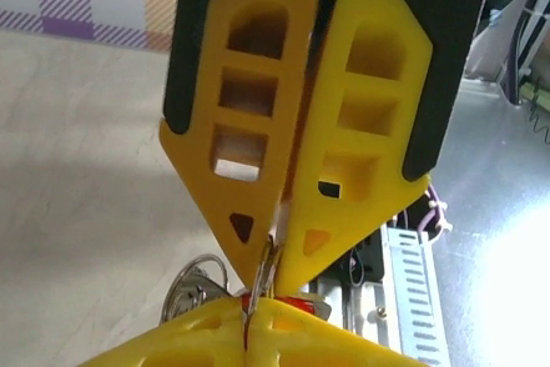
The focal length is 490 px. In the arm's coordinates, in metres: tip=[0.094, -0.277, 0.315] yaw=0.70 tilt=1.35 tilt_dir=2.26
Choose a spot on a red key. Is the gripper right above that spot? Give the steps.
Red key: at (250, 302)
Where the gripper would land: below the image
Error right in the image ≈ 0.000 m
Error up in the image ≈ -0.001 m
Image right, in the arm's axes = (cos(yaw), sin(yaw)) = (cos(0.70), sin(0.70)) = (0.765, 0.644)
Image up, in the arm's axes = (-sin(yaw), cos(yaw)) = (-0.644, 0.765)
Move = error right · image right + error up · image up = 0.000 · (0.765, 0.644) + (-0.001) · (-0.644, 0.765) = (0.001, -0.001) m
Goal = tip + move = (0.094, -0.277) + (0.001, -0.001) = (0.095, -0.278) m
Distance to move = √(0.001² + (-0.001)²) = 0.001 m
Lined up (within 0.02 m)? 0.001 < 0.02, so yes
